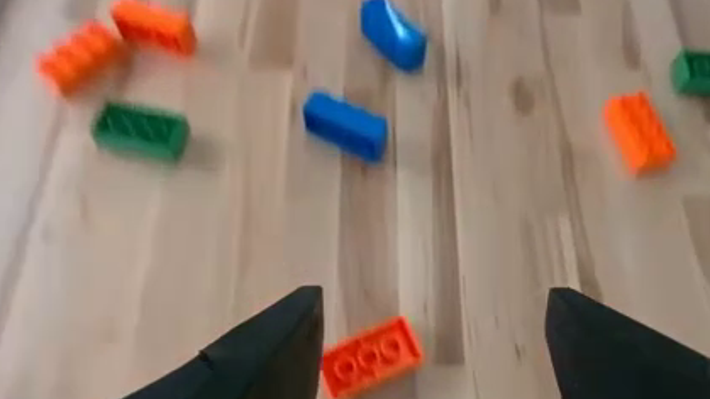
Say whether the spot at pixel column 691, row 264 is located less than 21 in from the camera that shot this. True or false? True.
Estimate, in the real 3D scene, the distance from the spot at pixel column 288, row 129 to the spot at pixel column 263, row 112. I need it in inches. ~1.1 in.
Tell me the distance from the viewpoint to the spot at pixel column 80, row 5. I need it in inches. ~20.2 in.
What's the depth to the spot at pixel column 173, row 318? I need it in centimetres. ~38.1 cm.
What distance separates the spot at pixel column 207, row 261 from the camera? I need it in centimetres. ~40.0 cm.
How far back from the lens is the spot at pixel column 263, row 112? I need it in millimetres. ~459 mm.
